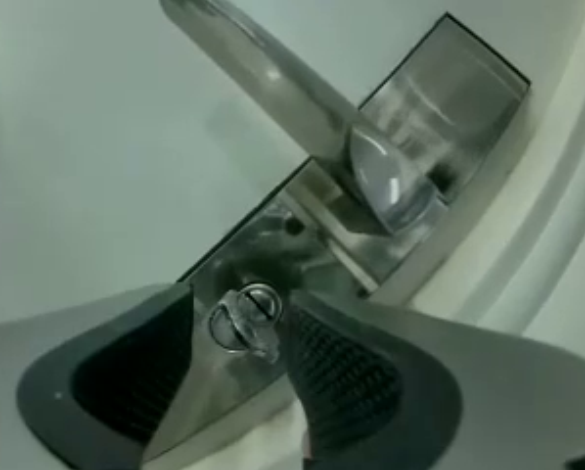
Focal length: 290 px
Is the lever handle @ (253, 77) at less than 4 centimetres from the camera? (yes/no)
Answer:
No
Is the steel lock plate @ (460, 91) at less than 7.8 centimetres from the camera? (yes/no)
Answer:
No
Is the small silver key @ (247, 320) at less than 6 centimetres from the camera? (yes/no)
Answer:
No
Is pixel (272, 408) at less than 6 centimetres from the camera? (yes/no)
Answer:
No
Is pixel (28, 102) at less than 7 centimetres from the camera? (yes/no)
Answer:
No
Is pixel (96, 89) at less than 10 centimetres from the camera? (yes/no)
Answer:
No
